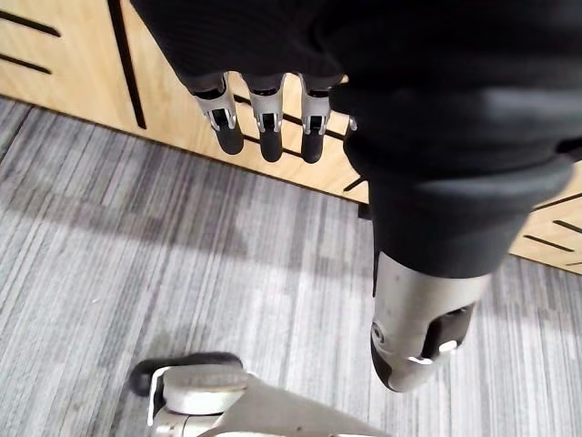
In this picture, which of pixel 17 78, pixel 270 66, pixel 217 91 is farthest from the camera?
pixel 17 78

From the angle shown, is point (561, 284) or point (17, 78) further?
point (561, 284)

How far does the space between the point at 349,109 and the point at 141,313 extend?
587mm

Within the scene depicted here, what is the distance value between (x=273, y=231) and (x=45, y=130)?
1.660 feet

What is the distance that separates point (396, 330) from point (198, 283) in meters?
0.545

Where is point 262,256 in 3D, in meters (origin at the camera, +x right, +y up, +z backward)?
(-0.085, -0.069, -0.644)

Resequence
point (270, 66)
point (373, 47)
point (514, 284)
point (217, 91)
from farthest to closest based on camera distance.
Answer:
point (514, 284) > point (217, 91) > point (270, 66) > point (373, 47)

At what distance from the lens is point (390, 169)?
0.066 metres

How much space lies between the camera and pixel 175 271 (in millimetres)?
563

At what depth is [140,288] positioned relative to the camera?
0.535 metres

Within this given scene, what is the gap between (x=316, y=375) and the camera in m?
0.616

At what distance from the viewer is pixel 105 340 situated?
19.63 inches

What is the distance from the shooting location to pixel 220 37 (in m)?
0.077

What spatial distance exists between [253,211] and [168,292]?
0.828ft

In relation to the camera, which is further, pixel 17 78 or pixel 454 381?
pixel 454 381

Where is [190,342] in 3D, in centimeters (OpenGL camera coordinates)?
(-21.4, -22.9, -54.4)

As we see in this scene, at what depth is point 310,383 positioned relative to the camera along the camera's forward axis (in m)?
0.611

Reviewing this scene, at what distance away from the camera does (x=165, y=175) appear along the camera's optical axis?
0.607 metres

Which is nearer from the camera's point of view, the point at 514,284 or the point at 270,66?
the point at 270,66

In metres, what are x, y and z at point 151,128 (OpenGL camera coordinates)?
(-0.307, 0.204, -0.575)

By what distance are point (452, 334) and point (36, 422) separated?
0.667 m

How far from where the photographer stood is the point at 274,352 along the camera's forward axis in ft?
1.957

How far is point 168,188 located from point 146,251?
0.144 m
